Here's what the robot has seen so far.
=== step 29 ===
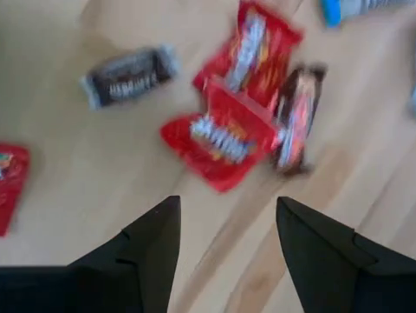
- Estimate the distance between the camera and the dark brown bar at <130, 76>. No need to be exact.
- Estimated at 19 centimeters.
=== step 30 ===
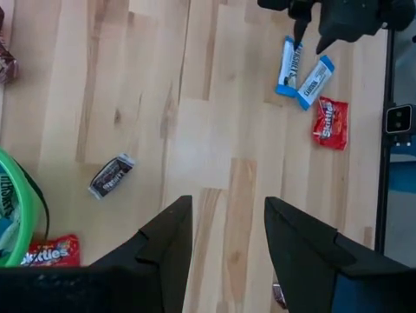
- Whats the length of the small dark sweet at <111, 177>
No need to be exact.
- It comes to about 7 centimeters.
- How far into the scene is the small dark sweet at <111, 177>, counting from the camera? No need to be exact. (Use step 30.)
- Its depth is about 37 centimeters.
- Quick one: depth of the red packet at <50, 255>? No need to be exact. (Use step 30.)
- The camera is 35 centimeters from the red packet at <50, 255>.
